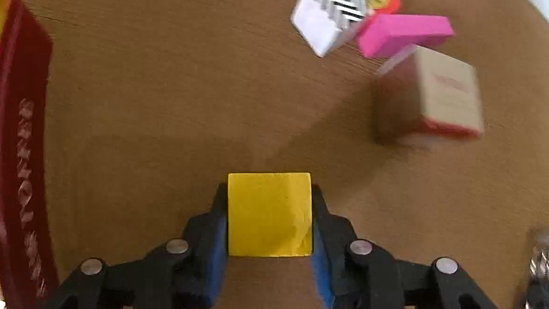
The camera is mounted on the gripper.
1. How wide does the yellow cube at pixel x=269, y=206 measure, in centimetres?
3.1 cm
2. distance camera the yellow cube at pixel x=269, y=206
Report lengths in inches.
Depth: 4.0 in.
